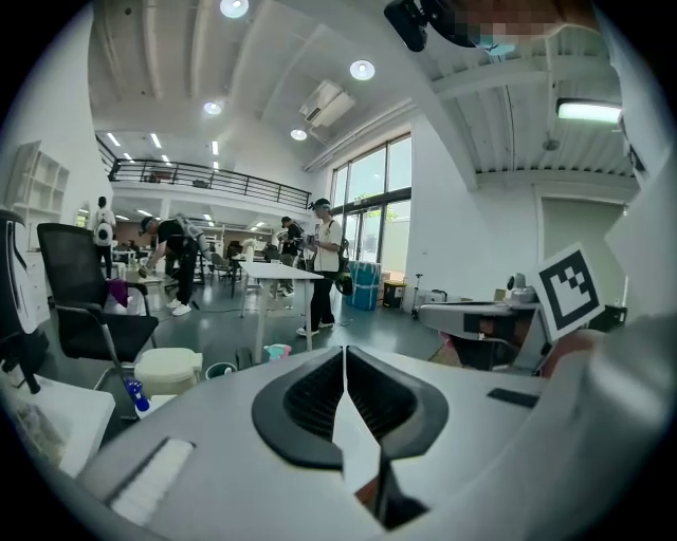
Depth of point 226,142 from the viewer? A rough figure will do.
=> Close to 157 inches.
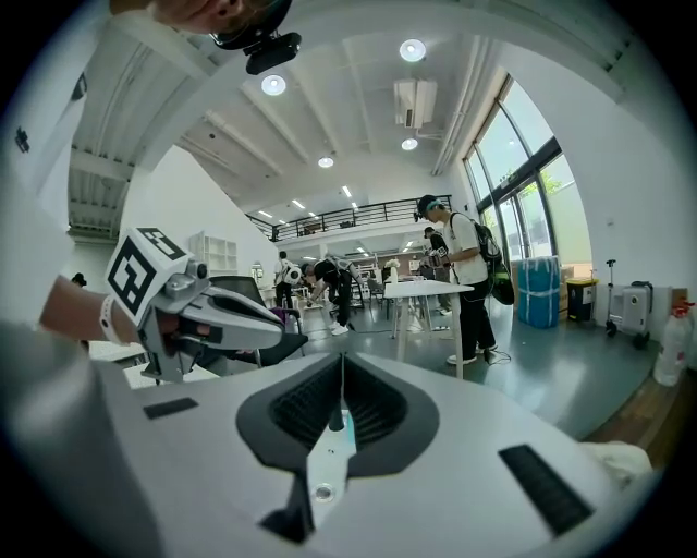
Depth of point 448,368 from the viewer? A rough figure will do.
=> Close to 47 inches.
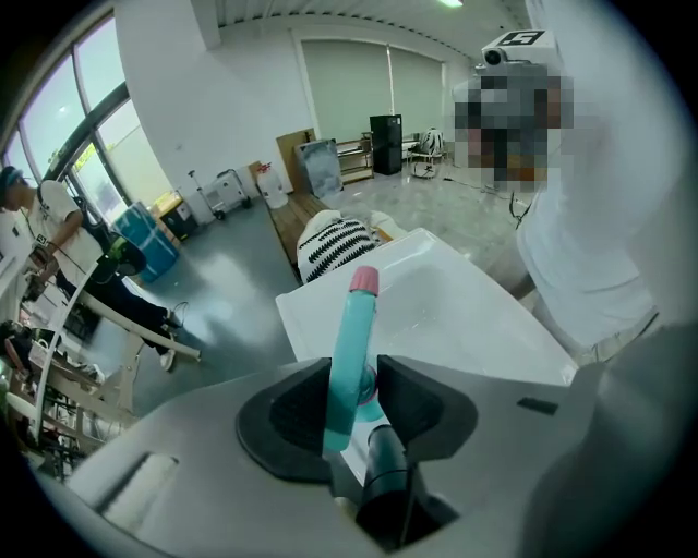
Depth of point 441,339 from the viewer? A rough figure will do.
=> Close to 9 inches.
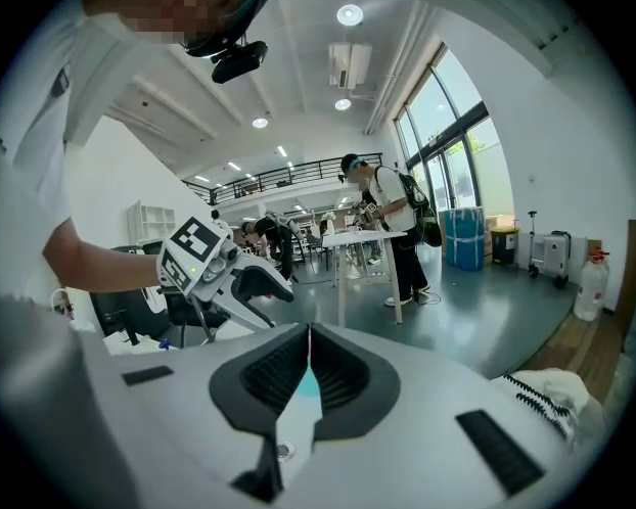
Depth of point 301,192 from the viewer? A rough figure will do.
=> Close to 219 inches.
